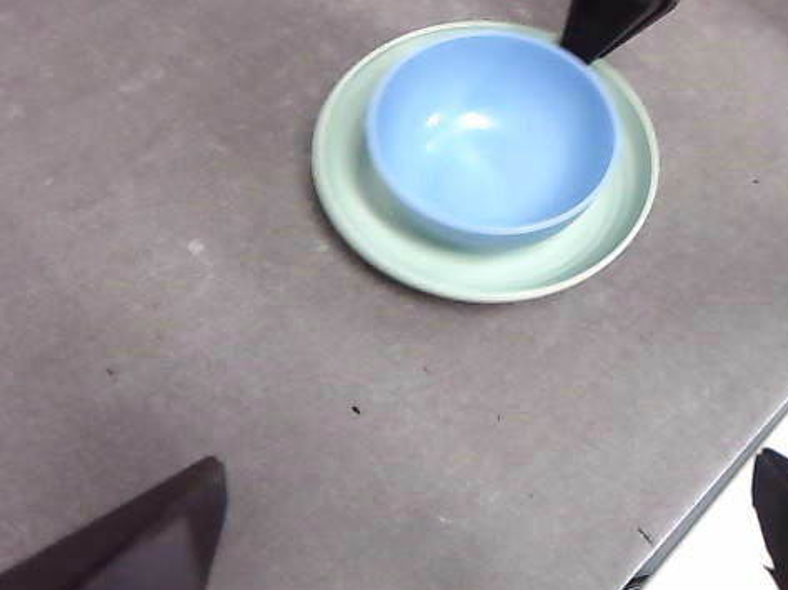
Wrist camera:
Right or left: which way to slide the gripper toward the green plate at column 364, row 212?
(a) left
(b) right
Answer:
(a)
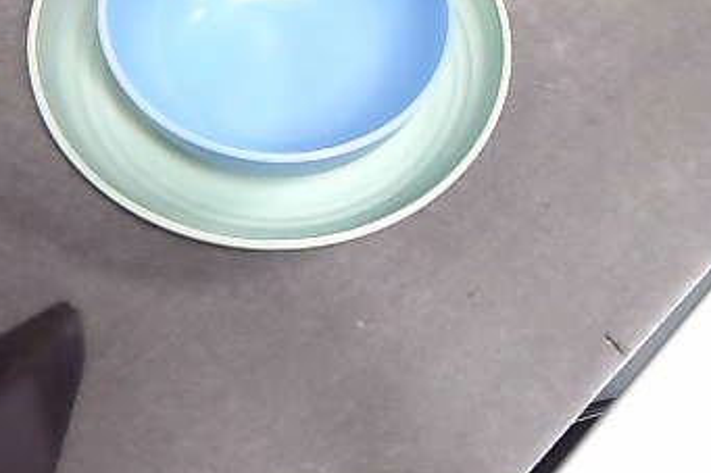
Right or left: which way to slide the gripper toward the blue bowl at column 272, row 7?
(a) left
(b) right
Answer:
(a)
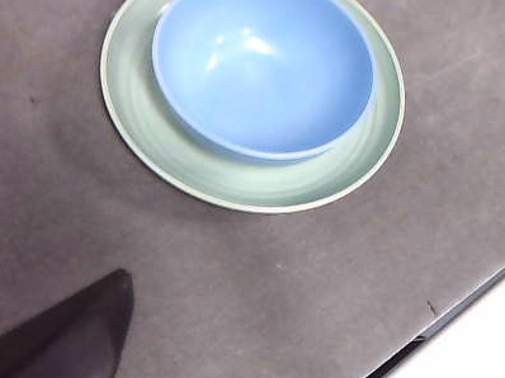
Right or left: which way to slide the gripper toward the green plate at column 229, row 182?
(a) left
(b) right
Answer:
(a)
